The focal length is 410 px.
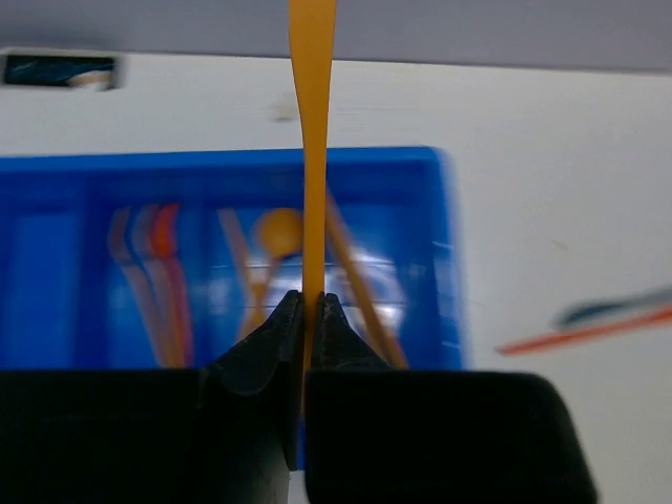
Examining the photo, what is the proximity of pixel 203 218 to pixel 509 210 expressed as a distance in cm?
26.1

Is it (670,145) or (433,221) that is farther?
(670,145)

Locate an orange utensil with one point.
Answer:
[313,125]

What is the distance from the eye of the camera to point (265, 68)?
14.74 inches

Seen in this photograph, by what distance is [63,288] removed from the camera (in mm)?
329

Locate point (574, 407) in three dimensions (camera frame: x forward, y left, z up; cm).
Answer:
(32.8, -19.8, -12.2)

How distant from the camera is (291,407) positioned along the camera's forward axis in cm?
9.1

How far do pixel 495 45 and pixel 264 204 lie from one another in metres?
0.240

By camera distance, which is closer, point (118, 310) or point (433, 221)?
point (433, 221)

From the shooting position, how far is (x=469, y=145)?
36.6 centimetres

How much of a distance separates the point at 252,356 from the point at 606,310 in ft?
1.175

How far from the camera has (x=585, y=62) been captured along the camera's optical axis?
0.368 meters

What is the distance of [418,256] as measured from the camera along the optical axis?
33.7 centimetres

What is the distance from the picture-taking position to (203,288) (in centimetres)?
33.2

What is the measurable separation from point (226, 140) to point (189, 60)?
87 mm

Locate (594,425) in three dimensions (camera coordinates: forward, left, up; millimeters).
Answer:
(325, -213, -136)

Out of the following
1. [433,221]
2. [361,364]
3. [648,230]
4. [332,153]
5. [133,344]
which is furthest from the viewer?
[648,230]

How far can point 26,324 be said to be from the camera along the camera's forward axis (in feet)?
1.056

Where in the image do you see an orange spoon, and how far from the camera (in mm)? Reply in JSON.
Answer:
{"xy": [279, 231], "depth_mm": 338}
